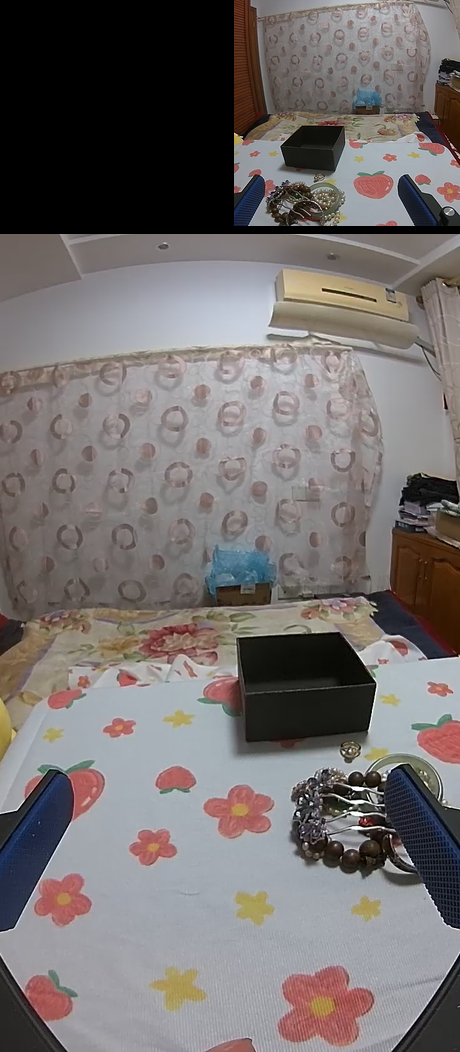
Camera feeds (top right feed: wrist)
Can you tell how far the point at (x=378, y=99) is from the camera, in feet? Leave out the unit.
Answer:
7.0
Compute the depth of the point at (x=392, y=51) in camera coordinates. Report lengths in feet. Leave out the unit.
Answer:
6.6
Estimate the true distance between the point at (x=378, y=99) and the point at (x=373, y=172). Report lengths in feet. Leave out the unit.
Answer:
6.1
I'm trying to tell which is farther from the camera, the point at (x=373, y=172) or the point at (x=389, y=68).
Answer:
point at (x=389, y=68)
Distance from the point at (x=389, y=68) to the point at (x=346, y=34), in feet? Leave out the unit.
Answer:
2.4
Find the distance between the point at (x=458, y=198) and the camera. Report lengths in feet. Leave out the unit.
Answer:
0.7
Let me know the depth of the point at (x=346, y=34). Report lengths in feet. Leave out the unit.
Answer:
6.6
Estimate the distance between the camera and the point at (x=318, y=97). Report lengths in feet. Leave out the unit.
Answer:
7.5
